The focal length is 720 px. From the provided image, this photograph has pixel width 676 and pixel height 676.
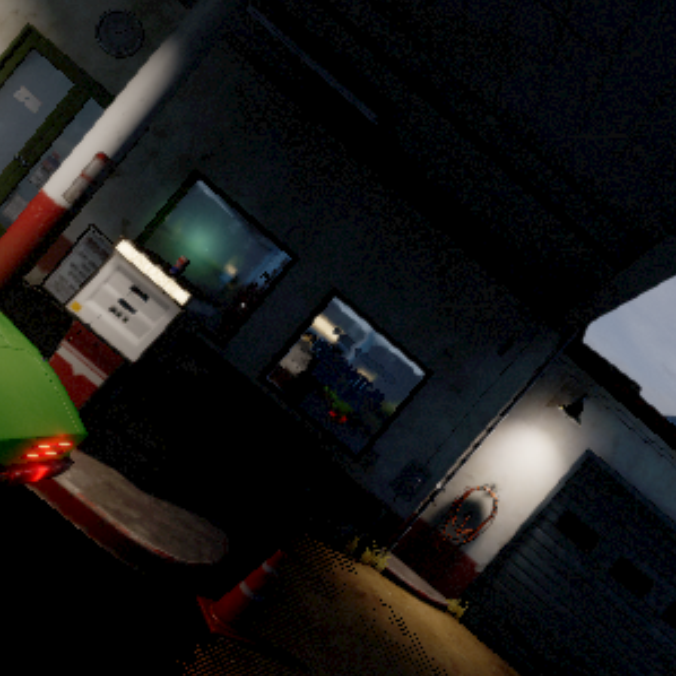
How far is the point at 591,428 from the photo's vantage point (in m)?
10.00

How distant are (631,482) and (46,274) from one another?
8.44 meters

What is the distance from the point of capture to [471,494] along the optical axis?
401 inches

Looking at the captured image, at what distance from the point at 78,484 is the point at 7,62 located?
287 inches

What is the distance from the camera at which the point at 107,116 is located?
20.7 ft

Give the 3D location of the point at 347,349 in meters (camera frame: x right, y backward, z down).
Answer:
(0.21, -9.82, 0.22)

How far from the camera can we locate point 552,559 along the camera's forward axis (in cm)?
1006

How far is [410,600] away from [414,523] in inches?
51.6

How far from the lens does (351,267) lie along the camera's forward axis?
388 inches

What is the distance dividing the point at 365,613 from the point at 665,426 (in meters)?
5.22

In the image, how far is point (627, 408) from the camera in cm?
989

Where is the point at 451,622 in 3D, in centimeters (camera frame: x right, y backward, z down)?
(163, -969, 408)

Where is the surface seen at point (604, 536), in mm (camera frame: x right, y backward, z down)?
(4008, -9974, 2987)

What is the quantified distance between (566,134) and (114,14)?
24.5ft

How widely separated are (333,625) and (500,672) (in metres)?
3.86

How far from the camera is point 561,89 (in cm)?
458

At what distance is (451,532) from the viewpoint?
33.4 feet

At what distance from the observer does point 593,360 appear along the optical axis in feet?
32.8
